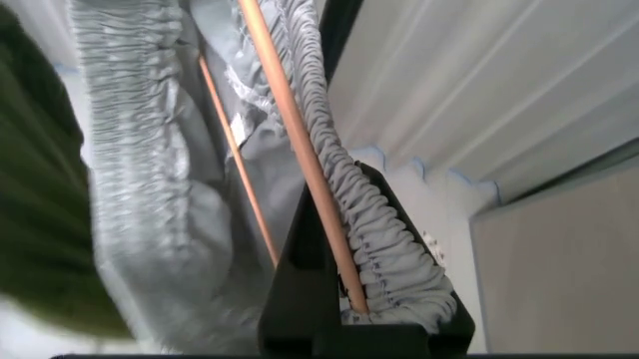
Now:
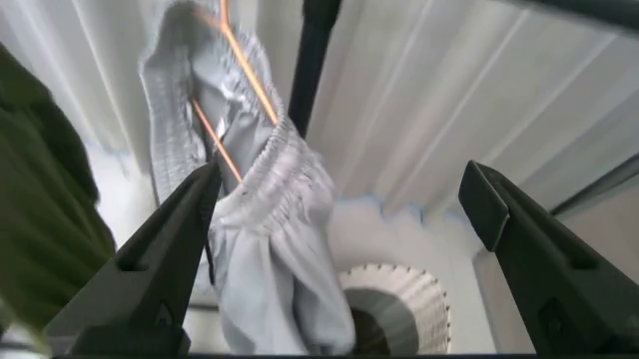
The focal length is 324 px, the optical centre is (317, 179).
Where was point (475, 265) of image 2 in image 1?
[471, 226]
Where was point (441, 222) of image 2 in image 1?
[443, 181]
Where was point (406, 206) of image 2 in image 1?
[410, 162]
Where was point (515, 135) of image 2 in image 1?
[538, 97]
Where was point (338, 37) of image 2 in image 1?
out of view
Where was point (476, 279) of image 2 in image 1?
[470, 239]
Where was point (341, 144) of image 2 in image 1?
[351, 91]
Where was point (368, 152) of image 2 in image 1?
[379, 102]
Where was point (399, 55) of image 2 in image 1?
out of view
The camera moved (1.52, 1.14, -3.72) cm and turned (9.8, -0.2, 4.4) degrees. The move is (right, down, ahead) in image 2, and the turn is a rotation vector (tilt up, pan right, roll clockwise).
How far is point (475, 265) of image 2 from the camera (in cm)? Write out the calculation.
Match in image 1: (471, 226)
Lens distortion: small
With the camera's turn undone = (471, 226) rotated by (-9.8, 0.2, -4.4) degrees = (484, 272)
Shift in x = 484 - 475 = 9 px, too small to triangulate
Depth ~ 142.6 cm
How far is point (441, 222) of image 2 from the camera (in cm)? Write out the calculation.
Match in image 1: (443, 181)
Lens distortion: small
With the camera's turn undone = (443, 181) rotated by (-9.8, 0.2, -4.4) degrees = (448, 227)
Shift in x = 448 - 441 = 7 px, too small to triangulate
Depth ~ 151.9 cm
